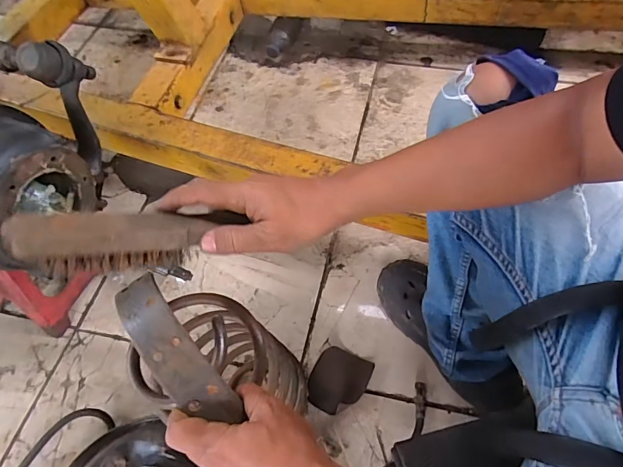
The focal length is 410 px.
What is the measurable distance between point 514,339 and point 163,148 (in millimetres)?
640

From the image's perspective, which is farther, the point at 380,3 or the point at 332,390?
the point at 380,3

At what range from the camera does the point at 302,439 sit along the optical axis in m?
0.320

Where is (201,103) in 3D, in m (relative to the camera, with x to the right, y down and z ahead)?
(-0.268, -0.320, 1.041)

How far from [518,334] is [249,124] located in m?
0.779

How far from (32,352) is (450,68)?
1094 mm

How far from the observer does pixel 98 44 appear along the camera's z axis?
3.795 ft

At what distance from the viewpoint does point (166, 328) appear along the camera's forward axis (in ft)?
1.176

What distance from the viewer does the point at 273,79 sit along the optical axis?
1064 mm

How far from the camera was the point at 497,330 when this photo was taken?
16.11 inches

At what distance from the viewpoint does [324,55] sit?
42.78 inches

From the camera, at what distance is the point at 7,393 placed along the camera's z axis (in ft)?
2.337

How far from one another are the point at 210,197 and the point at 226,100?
2.518 feet

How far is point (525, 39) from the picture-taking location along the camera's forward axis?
103.3 centimetres

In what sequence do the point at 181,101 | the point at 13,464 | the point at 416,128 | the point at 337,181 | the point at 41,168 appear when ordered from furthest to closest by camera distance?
the point at 416,128 > the point at 181,101 > the point at 13,464 > the point at 41,168 > the point at 337,181

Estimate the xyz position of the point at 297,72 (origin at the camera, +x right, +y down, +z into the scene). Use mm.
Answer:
(-34, -416, 1068)

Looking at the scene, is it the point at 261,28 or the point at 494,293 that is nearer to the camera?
the point at 494,293

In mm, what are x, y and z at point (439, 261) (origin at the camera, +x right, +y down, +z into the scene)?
(168, 37, 527)

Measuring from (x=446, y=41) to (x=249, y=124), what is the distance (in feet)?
1.901

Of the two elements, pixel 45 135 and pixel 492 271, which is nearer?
pixel 492 271

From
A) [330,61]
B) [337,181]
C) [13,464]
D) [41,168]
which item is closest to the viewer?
[337,181]

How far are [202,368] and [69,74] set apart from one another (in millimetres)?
386

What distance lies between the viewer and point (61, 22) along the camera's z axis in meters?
0.990
